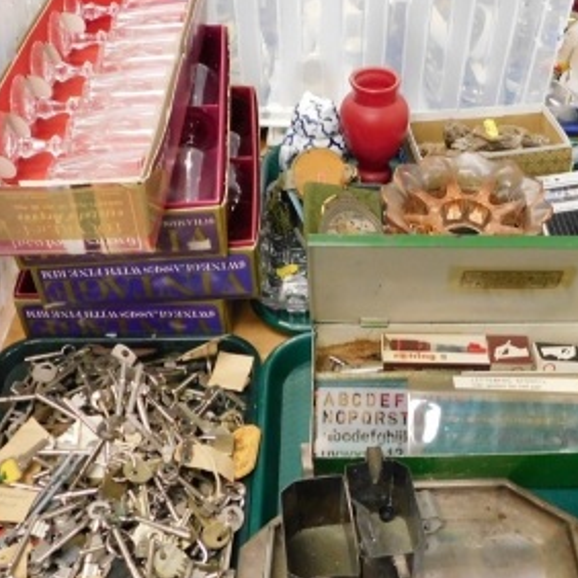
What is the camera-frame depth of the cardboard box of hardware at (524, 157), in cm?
109.1
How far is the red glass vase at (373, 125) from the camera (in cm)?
102.1
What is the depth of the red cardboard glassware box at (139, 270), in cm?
81.7
